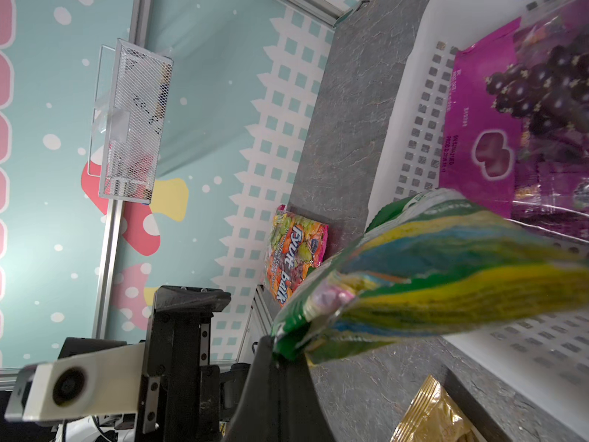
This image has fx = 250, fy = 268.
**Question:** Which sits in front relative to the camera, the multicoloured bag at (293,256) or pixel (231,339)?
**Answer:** multicoloured bag at (293,256)

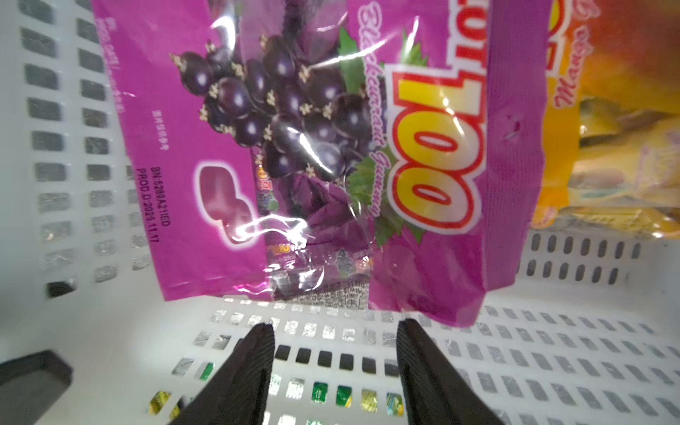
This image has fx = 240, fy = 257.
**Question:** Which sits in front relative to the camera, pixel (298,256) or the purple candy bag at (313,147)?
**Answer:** purple candy bag at (313,147)

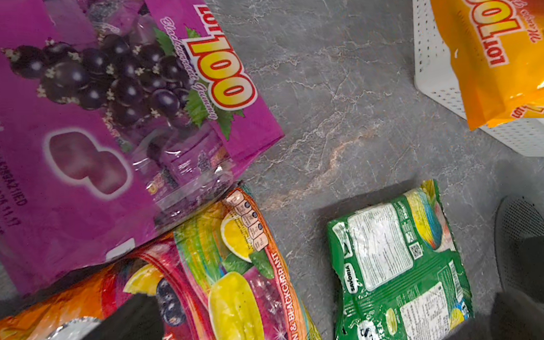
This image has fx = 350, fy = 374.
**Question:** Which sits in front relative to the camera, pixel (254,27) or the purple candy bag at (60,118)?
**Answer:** purple candy bag at (60,118)

